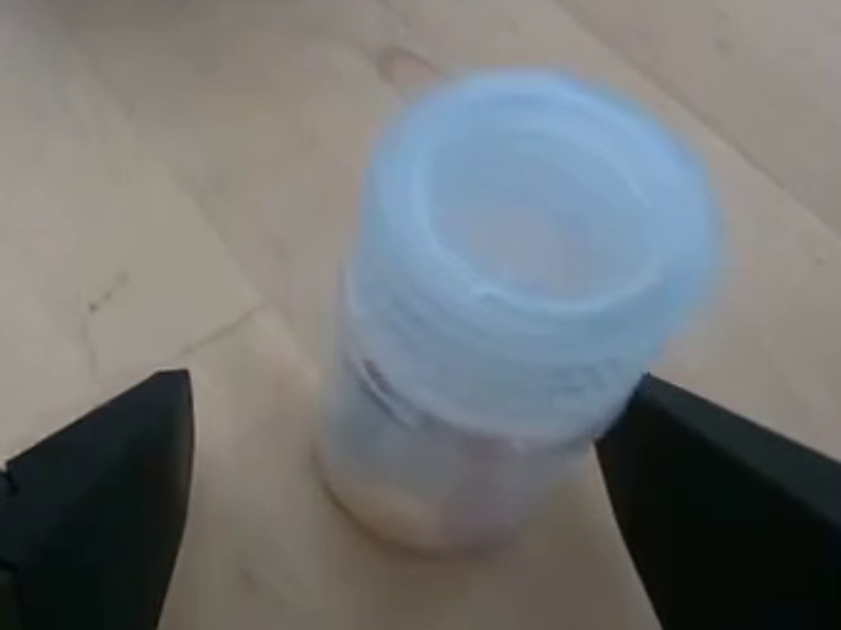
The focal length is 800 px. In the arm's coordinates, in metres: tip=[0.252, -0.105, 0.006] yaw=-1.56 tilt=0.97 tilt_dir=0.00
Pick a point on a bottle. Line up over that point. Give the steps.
Bottle: pixel (514, 311)
Where the gripper would land: (392, 395)
Error right in the image ≈ 0.006 m
Error up in the image ≈ -0.012 m, after correcting for the viewing angle (in raw pixels, the point is above the landing spot)
Image right, in the arm's axes = (cos(yaw), sin(yaw)) = (cos(-1.56), sin(-1.56)) = (0.011, -1.000)
Image up, in the arm's axes = (-sin(yaw), cos(yaw)) = (1.000, 0.011)
Move = error right × image right + error up × image up = 0.006 × (0.011, -1.000) + (-0.012) × (1.000, 0.011) = (-0.012, -0.006) m
New position = tip + move = (0.252, -0.105) + (-0.012, -0.006) = (0.240, -0.111) m
Distance to move = √((-0.012)² + (-0.006)²) = 0.013 m
Lined up before the move (within 0.02 m)? 0.013 < 0.02, so yes
